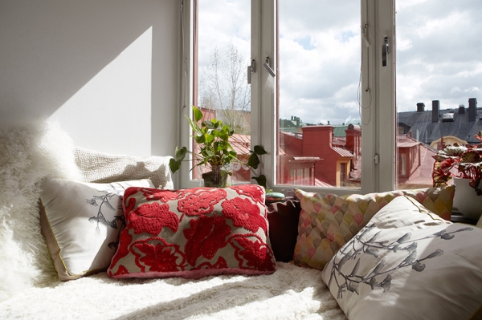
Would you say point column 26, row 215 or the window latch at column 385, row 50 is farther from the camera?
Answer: The window latch at column 385, row 50.
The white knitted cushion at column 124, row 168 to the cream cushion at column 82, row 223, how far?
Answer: 0.36 m.
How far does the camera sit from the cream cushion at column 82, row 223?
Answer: 1.68 m.
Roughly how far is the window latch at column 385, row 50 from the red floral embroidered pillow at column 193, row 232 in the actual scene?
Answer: 1.01 m.
